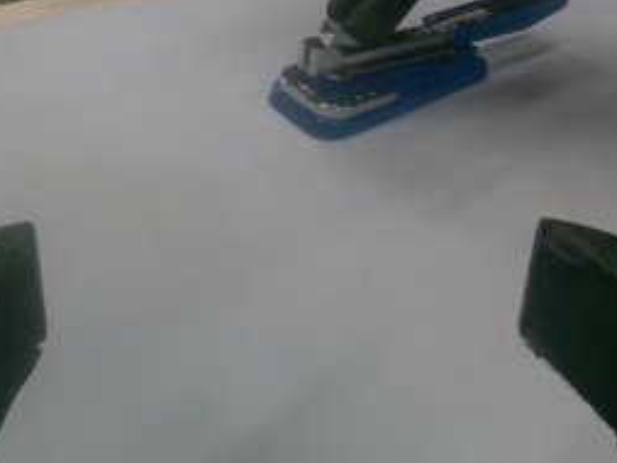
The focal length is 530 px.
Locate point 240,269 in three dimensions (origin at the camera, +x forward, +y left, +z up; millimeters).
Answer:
(205, 27, -15)

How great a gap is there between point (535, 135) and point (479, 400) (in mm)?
172

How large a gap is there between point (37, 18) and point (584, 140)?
1.172 ft

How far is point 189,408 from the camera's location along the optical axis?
6.36 inches

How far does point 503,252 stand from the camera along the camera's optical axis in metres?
0.229

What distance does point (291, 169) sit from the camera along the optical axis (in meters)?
0.254

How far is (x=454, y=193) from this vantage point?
253 mm

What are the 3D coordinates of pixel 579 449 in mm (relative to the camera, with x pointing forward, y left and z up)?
(170, -78, -64)

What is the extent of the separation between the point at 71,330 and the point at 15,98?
172 millimetres

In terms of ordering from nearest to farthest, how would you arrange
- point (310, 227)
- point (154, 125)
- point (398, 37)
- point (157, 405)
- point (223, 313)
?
point (157, 405) < point (223, 313) < point (310, 227) < point (154, 125) < point (398, 37)

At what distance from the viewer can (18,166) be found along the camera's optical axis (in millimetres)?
235

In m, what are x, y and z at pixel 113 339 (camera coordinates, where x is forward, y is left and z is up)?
(0.175, 0.067, -0.037)

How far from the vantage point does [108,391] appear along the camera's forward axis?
0.162m

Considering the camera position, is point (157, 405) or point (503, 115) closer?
point (157, 405)

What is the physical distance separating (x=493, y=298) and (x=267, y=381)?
0.305ft

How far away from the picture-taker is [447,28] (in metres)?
0.315

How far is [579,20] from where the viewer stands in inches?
16.64

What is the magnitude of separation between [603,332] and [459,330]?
11.8 cm

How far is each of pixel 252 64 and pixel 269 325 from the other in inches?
7.84

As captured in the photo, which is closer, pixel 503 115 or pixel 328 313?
pixel 328 313

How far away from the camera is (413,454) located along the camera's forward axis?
0.162 meters

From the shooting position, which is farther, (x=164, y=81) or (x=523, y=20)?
(x=523, y=20)

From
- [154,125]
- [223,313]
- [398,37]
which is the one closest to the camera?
[223,313]
